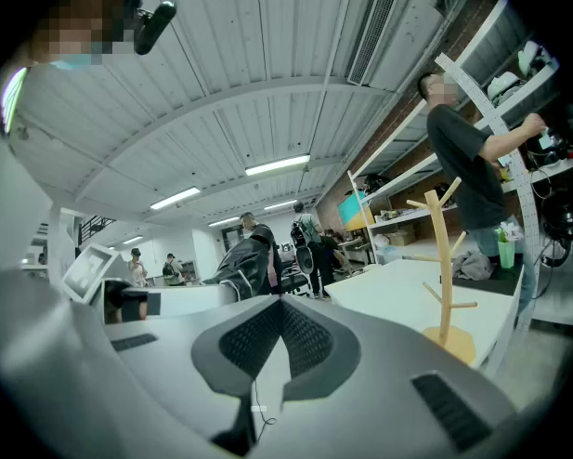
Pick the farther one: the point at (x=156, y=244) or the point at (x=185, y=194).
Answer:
The point at (x=156, y=244)
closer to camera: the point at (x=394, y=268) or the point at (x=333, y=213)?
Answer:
The point at (x=394, y=268)
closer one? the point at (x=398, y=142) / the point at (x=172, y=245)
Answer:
The point at (x=398, y=142)
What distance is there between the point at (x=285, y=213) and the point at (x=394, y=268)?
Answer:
~16 ft
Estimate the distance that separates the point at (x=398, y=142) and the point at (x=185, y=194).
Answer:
~11 ft
